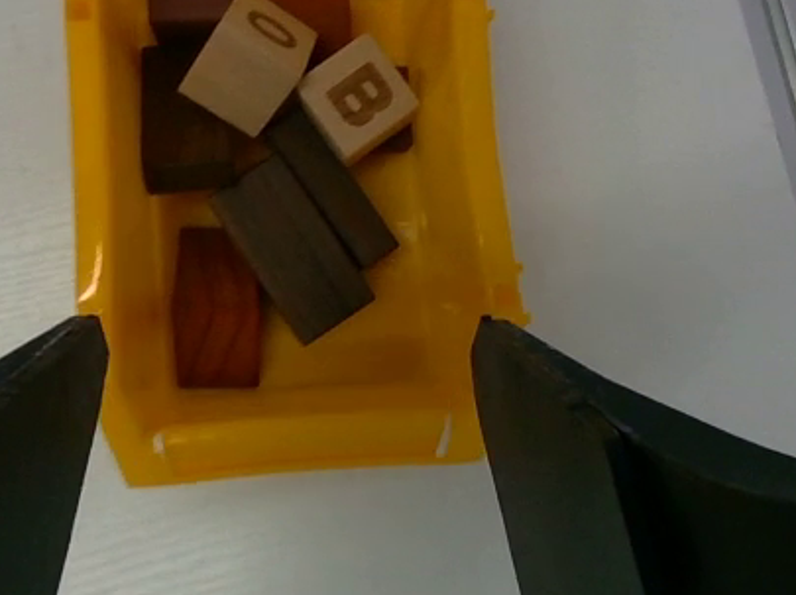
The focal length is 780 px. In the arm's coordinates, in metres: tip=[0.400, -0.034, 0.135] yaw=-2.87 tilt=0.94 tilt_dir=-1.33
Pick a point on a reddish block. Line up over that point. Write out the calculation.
Reddish block: at (219, 319)
Going straight down, the gripper lands at: (276, 316)
Gap right in the picture: about -0.020 m
Gap up in the picture: about -0.002 m
Picture right, in the arm's axes = (cos(yaw), sin(yaw)) = (cos(-2.87), sin(-2.87)) = (-0.963, -0.268)
Picture up, in the arm's axes = (-sin(yaw), cos(yaw)) = (0.268, -0.963)
Move = gap right * picture right + gap up * picture up = -0.020 * (-0.963, -0.268) + (-0.002) * (0.268, -0.963) = (0.019, 0.007) m
Target = tip + move = (0.400, -0.034) + (0.019, 0.007) = (0.419, -0.027) m
Distance to move = sqrt(0.019^2 + 0.007^2) = 0.02025 m
Lined up already (within 0.02 m)? 0.02025 >= 0.02, so no
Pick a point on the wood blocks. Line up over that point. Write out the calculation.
Wood blocks: at (272, 181)
Going straight down, the gripper lands at: (276, 316)
Gap right in the picture: about -0.002 m
Gap up in the picture: about 0.044 m
Picture right, in the arm's axes = (cos(yaw), sin(yaw)) = (cos(-2.87), sin(-2.87)) = (-0.963, -0.268)
Picture up, in the arm's axes = (-sin(yaw), cos(yaw)) = (0.268, -0.963)
Move = gap right * picture right + gap up * picture up = -0.002 * (-0.963, -0.268) + 0.044 * (0.268, -0.963) = (0.014, -0.042) m
Target = tip + move = (0.400, -0.034) + (0.014, -0.042) = (0.414, -0.076) m
Distance to move = sqrt(0.014^2 + (-0.042)^2) = 0.044 m
Lined up already (within 0.02 m)? 0.044 >= 0.02, so no
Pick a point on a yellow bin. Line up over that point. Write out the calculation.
Yellow bin: at (99, 152)
Going straight down, the gripper lands at: (276, 316)
Gap right in the picture: about -0.049 m
Gap up in the picture: about 0.046 m
Picture right, in the arm's axes = (cos(yaw), sin(yaw)) = (cos(-2.87), sin(-2.87)) = (-0.963, -0.268)
Picture up, in the arm's axes = (-sin(yaw), cos(yaw)) = (0.268, -0.963)
Move = gap right * picture right + gap up * picture up = -0.049 * (-0.963, -0.268) + 0.046 * (0.268, -0.963) = (0.060, -0.031) m
Target = tip + move = (0.400, -0.034) + (0.060, -0.031) = (0.460, -0.065) m
Distance to move = sqrt(0.060^2 + (-0.031)^2) = 0.068 m
Lined up already (within 0.02 m)? 0.068 >= 0.02, so no
